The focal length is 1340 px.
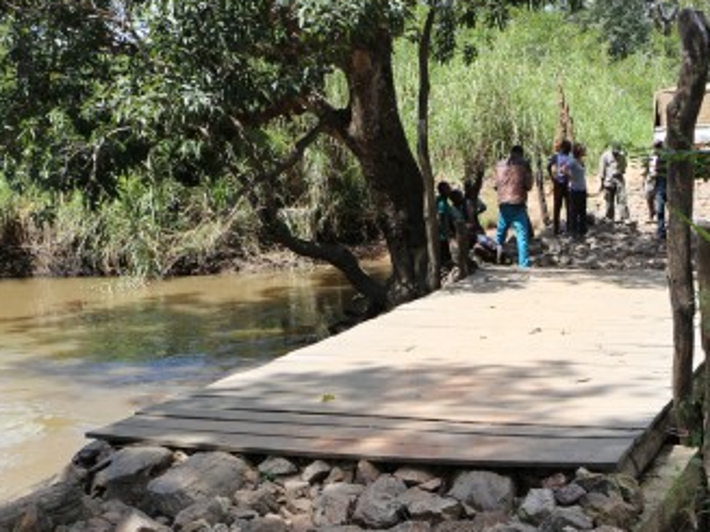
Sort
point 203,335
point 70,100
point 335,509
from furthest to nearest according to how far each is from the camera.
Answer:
1. point 203,335
2. point 70,100
3. point 335,509

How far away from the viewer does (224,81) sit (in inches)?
422

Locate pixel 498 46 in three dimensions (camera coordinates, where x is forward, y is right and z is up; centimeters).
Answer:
(2447, 262, 400)

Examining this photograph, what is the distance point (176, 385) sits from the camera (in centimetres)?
1259

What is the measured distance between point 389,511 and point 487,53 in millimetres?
18198

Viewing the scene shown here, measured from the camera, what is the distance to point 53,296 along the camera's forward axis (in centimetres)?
1896

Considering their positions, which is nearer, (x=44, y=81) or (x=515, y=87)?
(x=44, y=81)

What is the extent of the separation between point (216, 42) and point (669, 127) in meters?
5.42

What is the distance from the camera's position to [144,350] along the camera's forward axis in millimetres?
14533

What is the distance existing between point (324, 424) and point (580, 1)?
26.7 ft

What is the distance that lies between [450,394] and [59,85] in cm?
649

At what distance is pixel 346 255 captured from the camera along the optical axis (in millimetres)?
14032

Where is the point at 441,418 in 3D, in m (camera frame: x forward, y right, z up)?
(6.38, 0.41, -0.72)

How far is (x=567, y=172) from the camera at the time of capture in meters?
16.8

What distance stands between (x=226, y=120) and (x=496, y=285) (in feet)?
8.97

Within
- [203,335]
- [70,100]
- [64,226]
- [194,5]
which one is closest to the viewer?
[194,5]

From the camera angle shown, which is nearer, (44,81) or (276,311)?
(44,81)

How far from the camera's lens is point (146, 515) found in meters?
5.53

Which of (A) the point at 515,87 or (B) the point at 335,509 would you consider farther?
(A) the point at 515,87

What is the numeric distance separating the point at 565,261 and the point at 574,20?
26.9 meters

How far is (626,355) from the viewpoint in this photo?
794 cm

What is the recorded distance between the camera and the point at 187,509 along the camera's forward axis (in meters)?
5.52

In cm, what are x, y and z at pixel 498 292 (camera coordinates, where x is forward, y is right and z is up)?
(1104, 118, -21)
